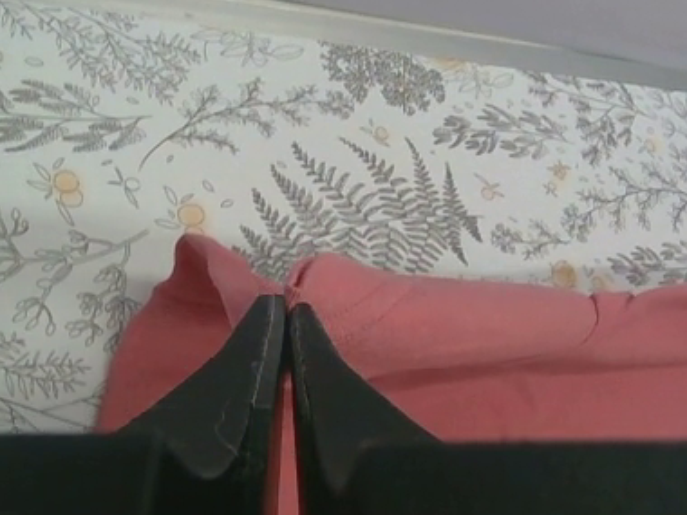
Input: Where along the depth axis is the spot at pixel (89, 333), counting from the camera?
Output: Around 29 cm
Input: How far does the spot at pixel (555, 161) lie from the point of view of this shot?
Output: Around 45 cm
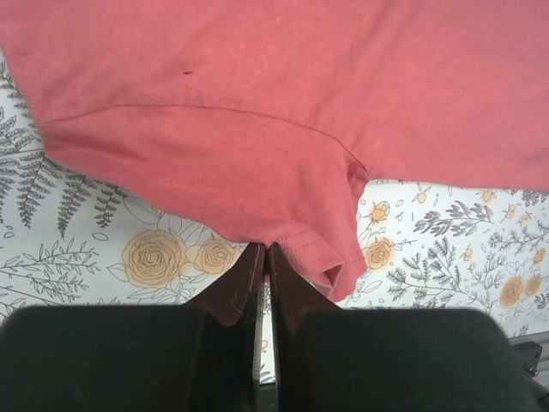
Input: Where along the depth axis is the spot at pixel (425, 217), counting from the camera?
Output: Around 31 cm
Input: How far does the spot at pixel (81, 250) lie from the point of view of this shot?
Output: Around 20 cm
